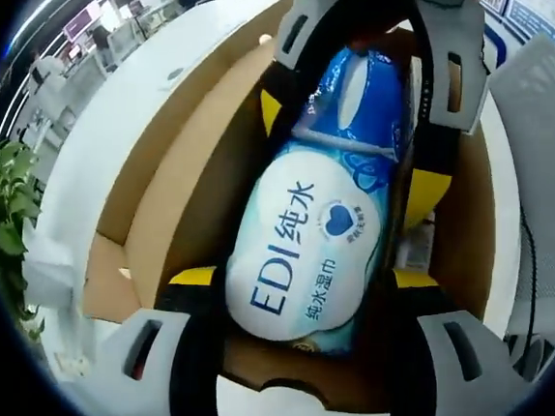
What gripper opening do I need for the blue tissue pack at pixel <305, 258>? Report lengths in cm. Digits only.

7.7

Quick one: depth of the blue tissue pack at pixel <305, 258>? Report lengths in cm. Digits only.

9.9

